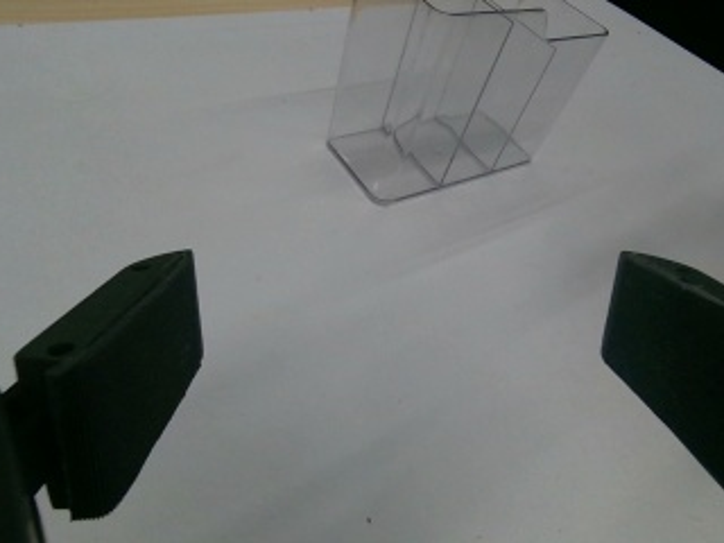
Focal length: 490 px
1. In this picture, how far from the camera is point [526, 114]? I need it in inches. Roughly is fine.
About 11in.
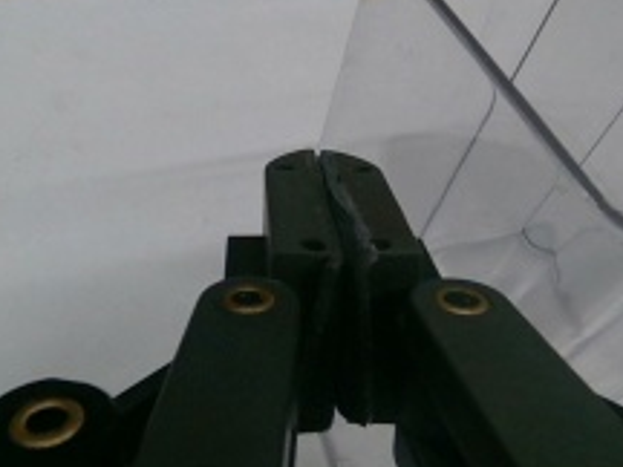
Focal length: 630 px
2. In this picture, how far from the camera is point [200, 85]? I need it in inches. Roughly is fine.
About 8in.
